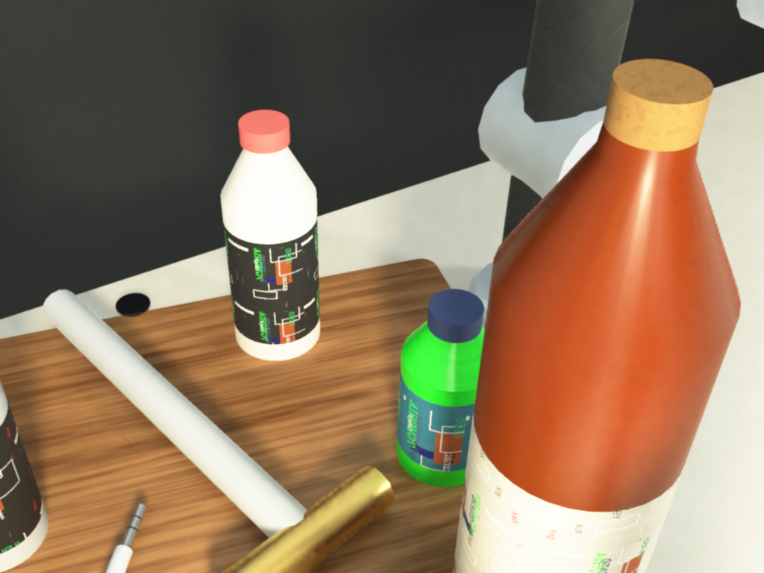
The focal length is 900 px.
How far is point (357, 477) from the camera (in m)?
0.512
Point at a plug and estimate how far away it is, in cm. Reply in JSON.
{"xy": [127, 542], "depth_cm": 49.5}
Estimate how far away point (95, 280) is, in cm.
104.2
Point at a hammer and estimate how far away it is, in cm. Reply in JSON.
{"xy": [223, 458], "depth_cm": 52.0}
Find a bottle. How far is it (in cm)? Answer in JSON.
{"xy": [600, 345], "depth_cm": 29.1}
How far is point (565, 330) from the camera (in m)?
0.295
